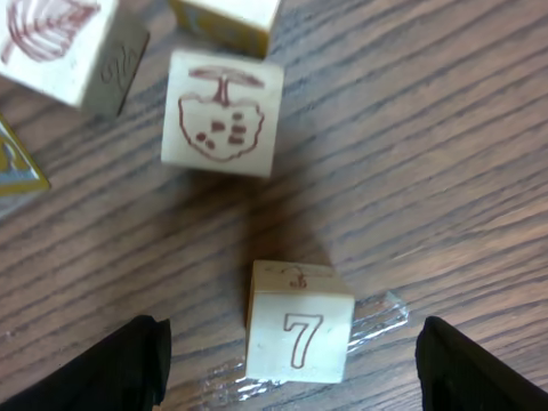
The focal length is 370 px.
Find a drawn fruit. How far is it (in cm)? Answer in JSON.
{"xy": [223, 113], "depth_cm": 9.9}
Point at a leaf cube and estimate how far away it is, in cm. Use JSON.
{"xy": [40, 41], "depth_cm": 9.3}
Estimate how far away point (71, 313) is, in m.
0.14
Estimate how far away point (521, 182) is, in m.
0.14
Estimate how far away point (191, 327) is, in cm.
13.9
